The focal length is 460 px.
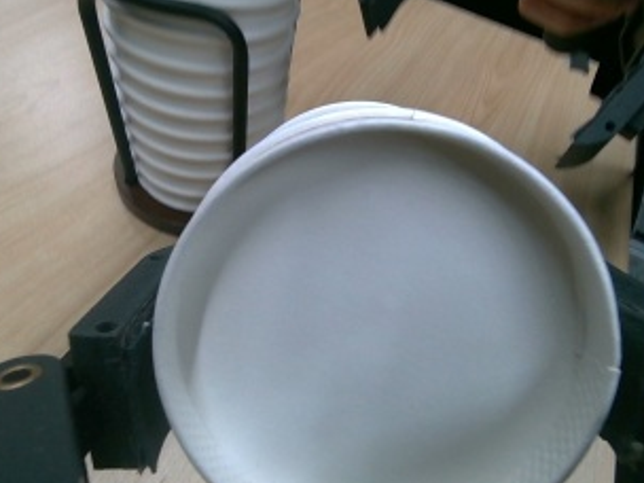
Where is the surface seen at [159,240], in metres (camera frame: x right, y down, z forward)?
(-0.089, -0.001, 0.250)

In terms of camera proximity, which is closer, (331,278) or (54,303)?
(331,278)

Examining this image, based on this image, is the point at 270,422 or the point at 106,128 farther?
the point at 106,128

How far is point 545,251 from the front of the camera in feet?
0.229

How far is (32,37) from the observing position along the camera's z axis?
349 millimetres

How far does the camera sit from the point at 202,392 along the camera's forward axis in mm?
75

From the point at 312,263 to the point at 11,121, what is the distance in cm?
30.2

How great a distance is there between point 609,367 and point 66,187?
27.6cm

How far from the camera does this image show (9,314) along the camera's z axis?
0.208 metres

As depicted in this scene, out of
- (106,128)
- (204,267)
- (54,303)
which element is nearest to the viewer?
(204,267)

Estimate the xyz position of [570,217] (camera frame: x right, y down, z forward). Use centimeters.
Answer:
(3.5, -0.3, 6.6)

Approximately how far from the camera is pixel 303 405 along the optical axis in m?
0.076

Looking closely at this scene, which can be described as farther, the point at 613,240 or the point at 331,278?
the point at 613,240

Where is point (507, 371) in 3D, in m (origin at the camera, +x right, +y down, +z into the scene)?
(0.030, 0.021, 0.074)

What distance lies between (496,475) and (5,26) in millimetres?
442

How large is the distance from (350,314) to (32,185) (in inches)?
10.02

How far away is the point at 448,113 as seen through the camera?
0.386 metres

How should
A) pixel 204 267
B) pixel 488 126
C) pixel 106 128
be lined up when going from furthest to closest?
pixel 488 126, pixel 106 128, pixel 204 267

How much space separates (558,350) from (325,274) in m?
0.039

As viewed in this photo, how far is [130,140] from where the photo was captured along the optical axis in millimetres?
234

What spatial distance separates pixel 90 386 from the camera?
0.220ft

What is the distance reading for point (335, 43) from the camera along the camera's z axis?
0.427m

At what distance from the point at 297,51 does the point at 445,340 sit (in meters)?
0.382
